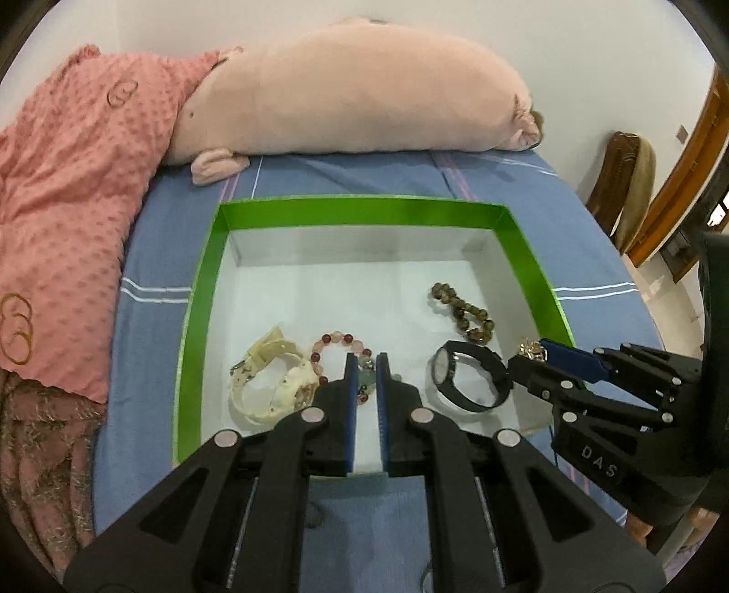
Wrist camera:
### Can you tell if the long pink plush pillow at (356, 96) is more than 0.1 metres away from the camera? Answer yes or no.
yes

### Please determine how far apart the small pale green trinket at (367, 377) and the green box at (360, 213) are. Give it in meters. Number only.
0.138

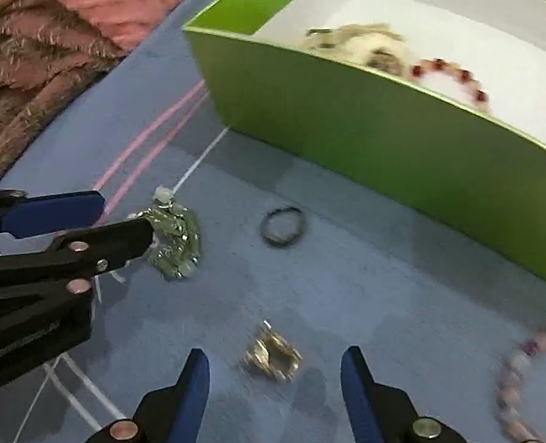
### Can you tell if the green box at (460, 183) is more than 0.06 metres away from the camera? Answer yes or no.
yes

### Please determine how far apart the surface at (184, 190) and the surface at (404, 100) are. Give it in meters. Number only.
0.124

